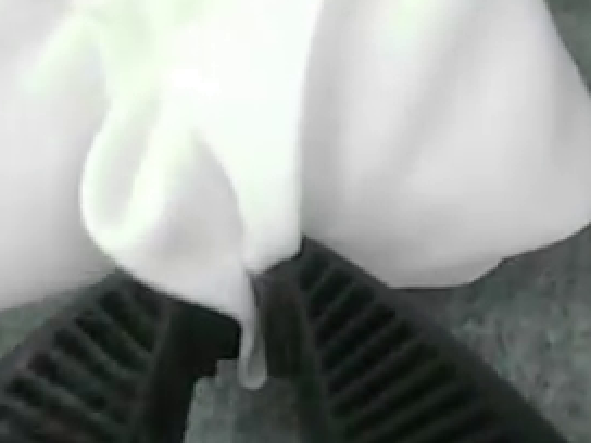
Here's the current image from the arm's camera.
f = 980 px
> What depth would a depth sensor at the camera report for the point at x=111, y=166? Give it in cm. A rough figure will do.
roughly 12 cm
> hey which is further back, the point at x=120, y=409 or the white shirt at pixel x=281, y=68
the white shirt at pixel x=281, y=68
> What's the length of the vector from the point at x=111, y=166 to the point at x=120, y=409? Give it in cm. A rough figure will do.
roughly 3 cm
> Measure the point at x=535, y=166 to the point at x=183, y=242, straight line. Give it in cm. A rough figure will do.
roughly 5 cm
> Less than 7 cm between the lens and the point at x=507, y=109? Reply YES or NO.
NO
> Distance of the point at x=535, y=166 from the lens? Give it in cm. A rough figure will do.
roughly 12 cm
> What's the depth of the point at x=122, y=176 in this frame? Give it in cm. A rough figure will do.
roughly 12 cm
